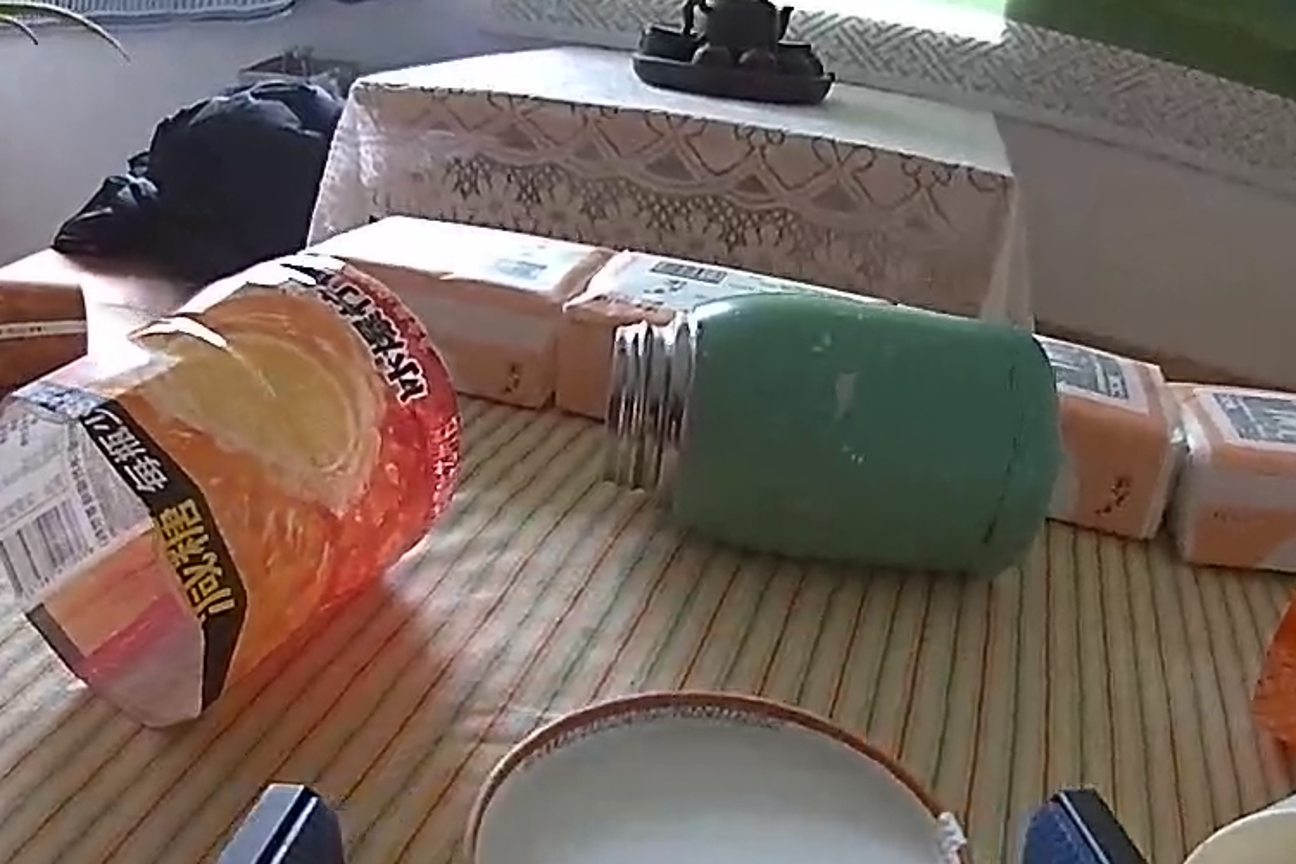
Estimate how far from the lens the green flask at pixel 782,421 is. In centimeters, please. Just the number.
27.5

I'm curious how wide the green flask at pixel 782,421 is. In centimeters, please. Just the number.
7.1

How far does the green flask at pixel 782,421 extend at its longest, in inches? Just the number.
4.8

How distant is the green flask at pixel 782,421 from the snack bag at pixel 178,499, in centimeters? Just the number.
15.3

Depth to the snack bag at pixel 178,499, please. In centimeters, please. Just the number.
18.2

